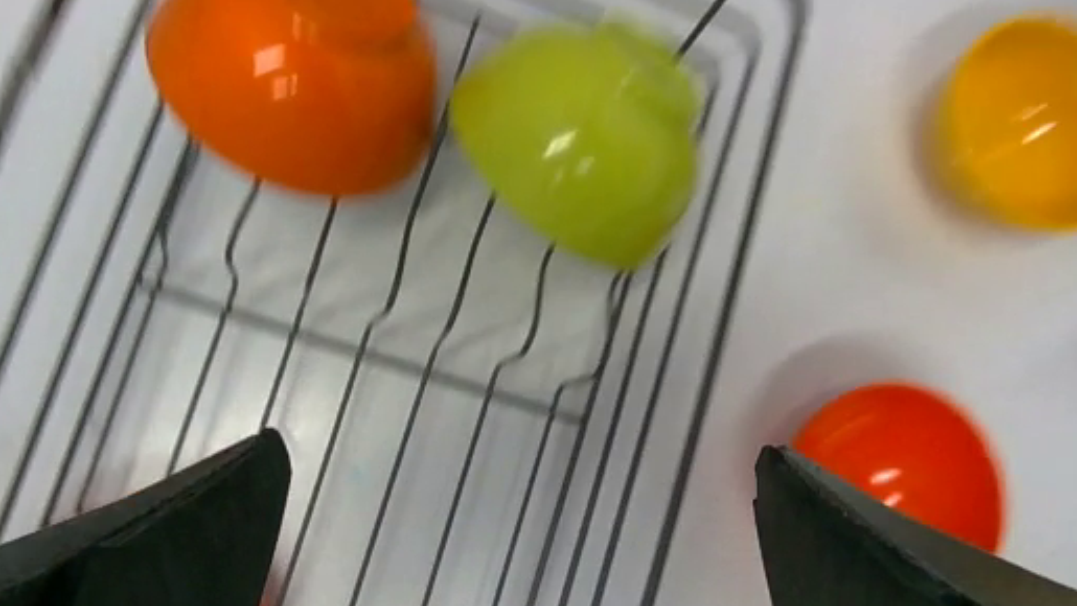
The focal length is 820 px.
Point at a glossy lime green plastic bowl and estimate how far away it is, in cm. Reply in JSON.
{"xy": [576, 118], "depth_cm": 29.5}
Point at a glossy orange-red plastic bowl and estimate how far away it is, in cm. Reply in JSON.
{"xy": [287, 44], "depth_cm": 28.3}
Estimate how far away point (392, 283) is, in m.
0.388
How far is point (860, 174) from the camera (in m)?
0.440
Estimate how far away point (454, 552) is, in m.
0.385
